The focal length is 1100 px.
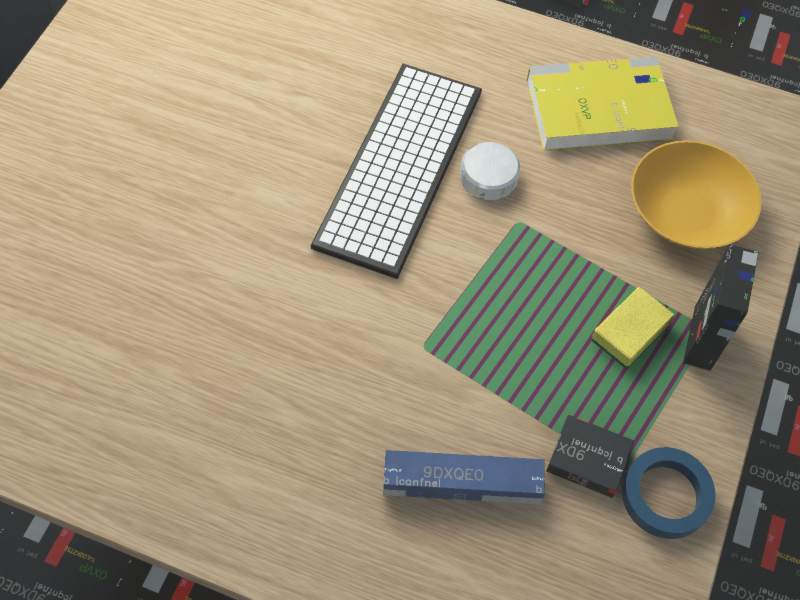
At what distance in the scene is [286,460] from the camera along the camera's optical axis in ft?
4.57

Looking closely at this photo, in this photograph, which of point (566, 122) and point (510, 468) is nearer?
point (510, 468)

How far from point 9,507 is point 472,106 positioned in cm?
122.6

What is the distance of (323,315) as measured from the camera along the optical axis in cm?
149.7

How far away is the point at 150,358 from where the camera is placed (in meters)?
1.46

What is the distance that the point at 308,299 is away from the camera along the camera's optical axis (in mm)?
1508

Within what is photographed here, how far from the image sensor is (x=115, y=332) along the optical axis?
1.47 metres

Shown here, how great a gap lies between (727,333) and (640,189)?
293 mm

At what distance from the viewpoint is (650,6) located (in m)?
2.88

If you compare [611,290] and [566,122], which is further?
[566,122]

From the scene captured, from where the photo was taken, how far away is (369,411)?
1.43 meters

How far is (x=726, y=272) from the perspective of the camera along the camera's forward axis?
1.36 metres

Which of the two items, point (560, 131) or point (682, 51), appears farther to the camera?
point (682, 51)

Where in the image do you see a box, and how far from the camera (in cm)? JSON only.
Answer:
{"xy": [590, 456], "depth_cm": 138.1}

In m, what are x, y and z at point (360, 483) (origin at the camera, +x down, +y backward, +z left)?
(0.229, -1.382, 0.049)

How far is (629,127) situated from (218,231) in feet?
2.03

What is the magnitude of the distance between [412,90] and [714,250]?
504 mm

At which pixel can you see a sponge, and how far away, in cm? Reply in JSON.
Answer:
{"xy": [632, 327], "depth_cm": 146.8}

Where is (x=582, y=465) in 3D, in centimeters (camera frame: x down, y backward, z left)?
(20.6, -137.5, -22.7)
